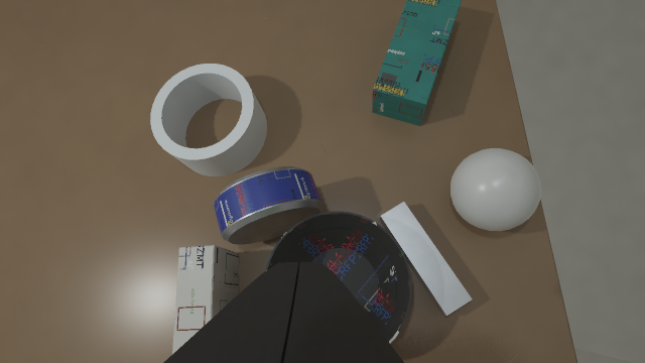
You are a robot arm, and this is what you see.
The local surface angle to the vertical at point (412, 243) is 90°.
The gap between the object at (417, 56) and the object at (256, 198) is 9.4 centimetres.
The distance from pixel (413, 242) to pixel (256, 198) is 13.6 centimetres.
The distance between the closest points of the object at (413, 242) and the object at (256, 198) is 5.0 centimetres.
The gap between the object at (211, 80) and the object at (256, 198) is 4.2 centimetres.
